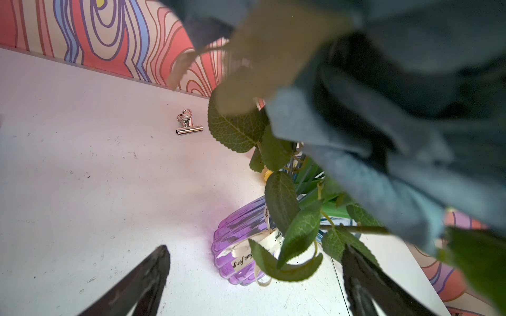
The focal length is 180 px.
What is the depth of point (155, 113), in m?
0.417
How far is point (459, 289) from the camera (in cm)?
55.5
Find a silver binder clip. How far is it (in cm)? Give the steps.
Location: (188, 127)
Opposite edges: (185, 109), (190, 132)
Apparent size = sqrt((190 - 185)**2 + (132 - 109)**2) = 24 px
True size ~ 5.5 cm
Distance from the camera = focal length * true size / apparent size = 180 * 5.5 / 24 = 41.2 cm
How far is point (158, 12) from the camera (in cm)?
38.9
